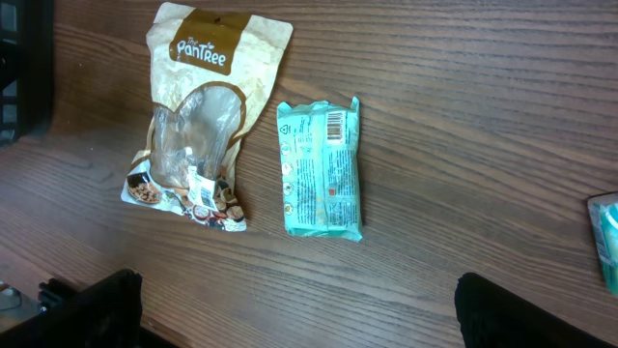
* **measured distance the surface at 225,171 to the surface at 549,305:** 31.7 cm.
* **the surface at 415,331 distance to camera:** 30.3 cm.
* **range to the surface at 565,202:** 24.6 cm.
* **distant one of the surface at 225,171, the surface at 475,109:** The surface at 225,171.
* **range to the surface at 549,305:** 26.1 cm.
